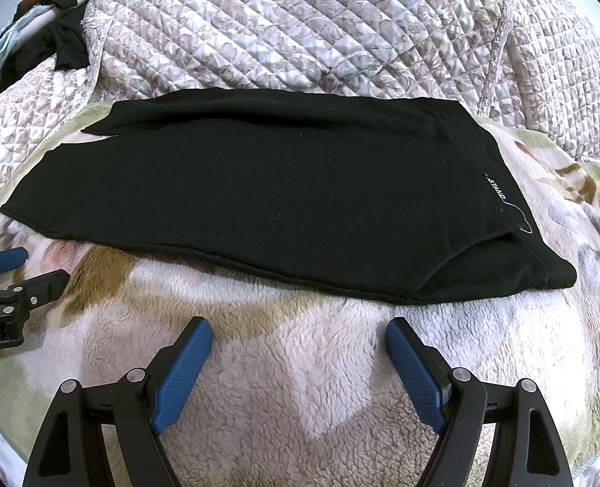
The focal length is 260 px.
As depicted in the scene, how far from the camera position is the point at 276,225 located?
0.486 ft

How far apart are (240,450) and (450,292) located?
11.7 centimetres

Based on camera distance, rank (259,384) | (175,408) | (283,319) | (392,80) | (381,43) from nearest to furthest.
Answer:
(175,408)
(259,384)
(283,319)
(381,43)
(392,80)

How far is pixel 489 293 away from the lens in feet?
0.37

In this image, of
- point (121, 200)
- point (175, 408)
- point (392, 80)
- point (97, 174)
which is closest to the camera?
point (175, 408)

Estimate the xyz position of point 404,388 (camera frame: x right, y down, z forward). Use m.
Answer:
(0.039, 0.054, 0.081)

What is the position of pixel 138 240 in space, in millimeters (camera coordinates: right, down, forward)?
(-99, -2, 139)

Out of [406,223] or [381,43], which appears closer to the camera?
[406,223]

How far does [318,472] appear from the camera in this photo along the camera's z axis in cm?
6.7

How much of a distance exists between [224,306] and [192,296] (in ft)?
0.06

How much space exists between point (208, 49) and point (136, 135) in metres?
0.21

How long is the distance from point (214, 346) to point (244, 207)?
0.288 feet

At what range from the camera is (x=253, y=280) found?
12.9cm

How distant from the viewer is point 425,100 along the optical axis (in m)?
0.32

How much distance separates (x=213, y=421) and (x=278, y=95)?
0.33 m

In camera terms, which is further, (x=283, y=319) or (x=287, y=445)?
(x=283, y=319)

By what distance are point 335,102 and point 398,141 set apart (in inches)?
4.40

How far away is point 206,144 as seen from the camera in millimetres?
217

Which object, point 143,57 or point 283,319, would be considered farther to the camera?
point 143,57

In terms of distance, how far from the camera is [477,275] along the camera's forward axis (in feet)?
0.39

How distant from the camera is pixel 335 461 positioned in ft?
0.23

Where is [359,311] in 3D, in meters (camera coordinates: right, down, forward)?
(0.027, 0.031, 0.114)

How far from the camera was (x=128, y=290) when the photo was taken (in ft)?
0.39
